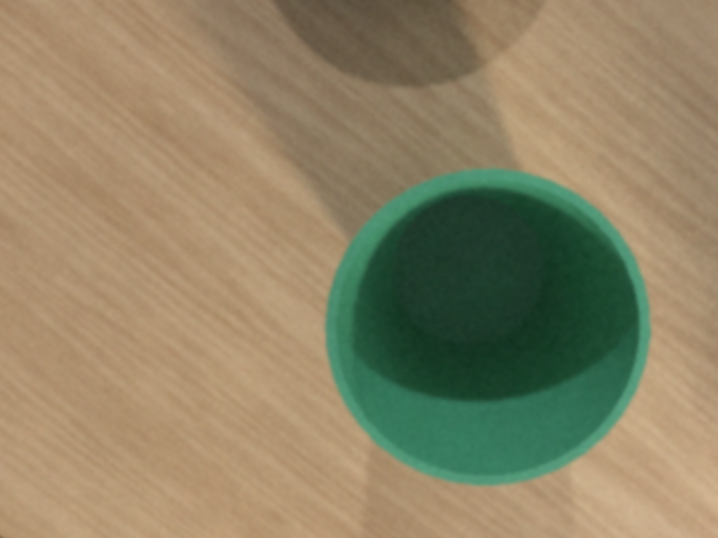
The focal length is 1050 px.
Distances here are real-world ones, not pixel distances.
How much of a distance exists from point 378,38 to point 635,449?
0.606 ft

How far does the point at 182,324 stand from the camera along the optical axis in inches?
16.03

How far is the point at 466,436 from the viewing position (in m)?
0.32

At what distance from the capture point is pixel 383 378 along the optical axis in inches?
12.89

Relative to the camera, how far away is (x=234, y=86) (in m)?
0.39

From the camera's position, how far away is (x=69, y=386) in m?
0.41

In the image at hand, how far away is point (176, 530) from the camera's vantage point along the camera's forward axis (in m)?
0.42

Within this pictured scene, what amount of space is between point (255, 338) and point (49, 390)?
0.09 m

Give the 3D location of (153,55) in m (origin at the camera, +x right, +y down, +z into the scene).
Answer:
(-0.076, -0.079, 0.392)

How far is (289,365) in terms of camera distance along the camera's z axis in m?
0.41

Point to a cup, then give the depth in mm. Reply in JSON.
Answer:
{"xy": [487, 326], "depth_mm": 397}

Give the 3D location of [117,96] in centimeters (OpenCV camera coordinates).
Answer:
(-9.0, -6.4, 39.5)

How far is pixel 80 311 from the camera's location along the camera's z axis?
0.41 meters
